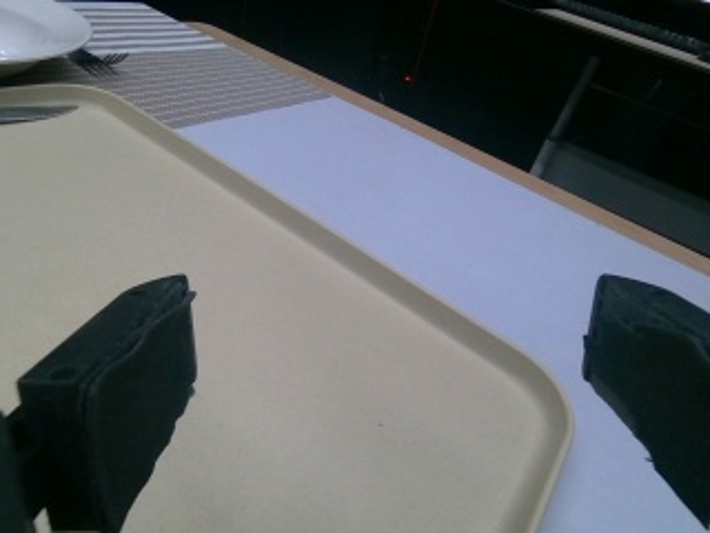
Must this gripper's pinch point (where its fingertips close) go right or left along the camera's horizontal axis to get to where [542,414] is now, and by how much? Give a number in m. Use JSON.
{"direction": "right", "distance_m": 0.075}

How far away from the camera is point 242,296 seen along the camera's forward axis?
225 millimetres

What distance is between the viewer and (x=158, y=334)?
0.075 m

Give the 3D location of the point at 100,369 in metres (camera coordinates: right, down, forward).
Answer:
(-0.033, 0.013, 0.061)

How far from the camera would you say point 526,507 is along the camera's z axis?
170mm

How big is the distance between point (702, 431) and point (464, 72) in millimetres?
1771

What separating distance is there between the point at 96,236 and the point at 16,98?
0.494ft

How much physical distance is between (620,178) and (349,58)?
1.028m

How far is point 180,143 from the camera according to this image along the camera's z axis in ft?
1.017

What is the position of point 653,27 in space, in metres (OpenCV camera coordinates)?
(0.778, -0.623, 1.259)

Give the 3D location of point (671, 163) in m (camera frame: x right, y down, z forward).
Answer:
(0.964, -0.315, 1.472)

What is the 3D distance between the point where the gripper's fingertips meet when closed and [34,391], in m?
0.072

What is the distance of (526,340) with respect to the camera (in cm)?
25.6

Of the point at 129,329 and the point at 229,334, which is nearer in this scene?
the point at 129,329

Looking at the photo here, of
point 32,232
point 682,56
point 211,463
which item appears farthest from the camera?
point 682,56

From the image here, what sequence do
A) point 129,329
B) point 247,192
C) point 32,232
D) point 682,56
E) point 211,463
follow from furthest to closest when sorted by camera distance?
point 682,56, point 247,192, point 32,232, point 211,463, point 129,329

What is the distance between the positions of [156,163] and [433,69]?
1619mm

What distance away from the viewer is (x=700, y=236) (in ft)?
4.851

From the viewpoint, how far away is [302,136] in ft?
1.291

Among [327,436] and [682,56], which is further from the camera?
[682,56]

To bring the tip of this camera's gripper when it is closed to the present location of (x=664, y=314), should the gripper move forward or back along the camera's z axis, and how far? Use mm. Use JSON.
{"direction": "back", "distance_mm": 35}

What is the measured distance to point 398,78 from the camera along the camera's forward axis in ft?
5.930

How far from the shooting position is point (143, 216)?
0.832 feet

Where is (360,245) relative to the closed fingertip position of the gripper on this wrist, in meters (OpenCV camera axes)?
(-0.004, -0.021, 0.176)

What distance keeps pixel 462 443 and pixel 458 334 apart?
59mm

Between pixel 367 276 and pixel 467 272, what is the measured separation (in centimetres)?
7.3

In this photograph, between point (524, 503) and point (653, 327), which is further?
point (524, 503)
